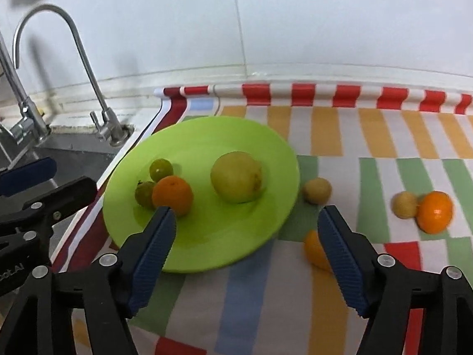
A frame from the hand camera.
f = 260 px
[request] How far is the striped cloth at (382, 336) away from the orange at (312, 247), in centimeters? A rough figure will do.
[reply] 15 centimeters or so.
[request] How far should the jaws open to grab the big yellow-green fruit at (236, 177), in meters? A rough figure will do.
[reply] Maybe 0.05 meters.
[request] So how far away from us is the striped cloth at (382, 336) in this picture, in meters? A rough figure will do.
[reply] The camera is 0.04 meters from the striped cloth at (382, 336).
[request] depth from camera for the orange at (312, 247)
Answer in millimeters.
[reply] 187 millimeters from the camera.
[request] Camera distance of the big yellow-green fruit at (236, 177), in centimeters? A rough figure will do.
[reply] I'd say 23 centimeters.
